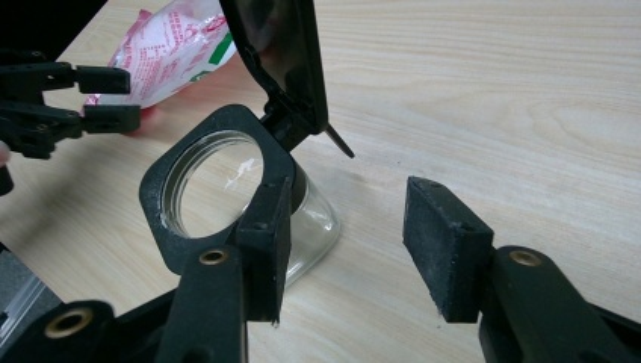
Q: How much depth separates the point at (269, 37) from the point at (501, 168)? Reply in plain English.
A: That's about 7.1 cm.
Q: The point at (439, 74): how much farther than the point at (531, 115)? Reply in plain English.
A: Around 3.5 cm deeper.
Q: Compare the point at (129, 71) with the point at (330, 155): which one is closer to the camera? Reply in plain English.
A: The point at (330, 155) is nearer the lens.
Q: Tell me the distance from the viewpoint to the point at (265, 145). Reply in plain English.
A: It's roughly 15.5 cm from the lens.
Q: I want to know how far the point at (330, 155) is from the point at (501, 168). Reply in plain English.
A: Roughly 11.0 cm.
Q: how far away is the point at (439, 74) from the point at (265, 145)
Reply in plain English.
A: Roughly 15.2 cm.
